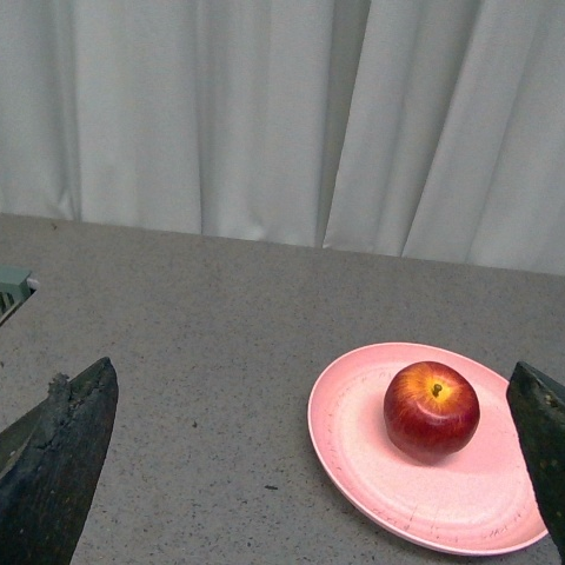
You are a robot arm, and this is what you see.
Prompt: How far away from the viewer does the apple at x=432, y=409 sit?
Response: 38.6 cm

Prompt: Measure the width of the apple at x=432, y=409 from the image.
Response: 7.6 cm

